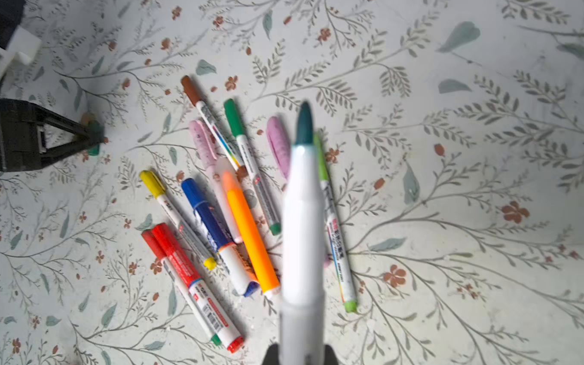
So how far away from us is the white pen at pixel x=303, y=221 in this picture?
=> 6.3 cm
what is distance between point x=556, y=169 and the white pen at pixel x=303, y=221
=> 21.2 cm
In the actual world, point x=424, y=183 is how far from point x=35, y=10?
=> 70.4 cm
Find the distance between point x=35, y=10 and the camera.
=> 54.3 cm
How far back from the lens is point x=145, y=259?
=> 31.9 cm
